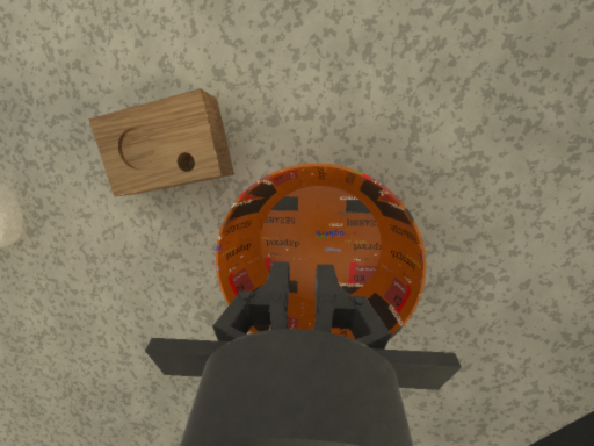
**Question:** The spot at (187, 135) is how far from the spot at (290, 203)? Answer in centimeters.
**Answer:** around 10.7 centimeters

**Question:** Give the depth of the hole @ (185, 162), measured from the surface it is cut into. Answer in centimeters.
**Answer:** around 1.8 centimeters

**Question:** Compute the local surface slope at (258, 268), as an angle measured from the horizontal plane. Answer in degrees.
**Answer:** around 63°

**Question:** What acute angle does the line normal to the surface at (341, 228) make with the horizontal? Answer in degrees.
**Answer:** around 90°

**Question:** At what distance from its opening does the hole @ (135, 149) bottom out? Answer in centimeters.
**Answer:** around 0.4 centimeters

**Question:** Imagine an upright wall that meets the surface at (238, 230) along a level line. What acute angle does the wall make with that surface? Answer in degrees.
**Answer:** around 14°

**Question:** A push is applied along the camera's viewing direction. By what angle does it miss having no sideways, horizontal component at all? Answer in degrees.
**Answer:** around 15°

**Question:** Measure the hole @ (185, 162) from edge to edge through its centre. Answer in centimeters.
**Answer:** around 1.7 centimeters

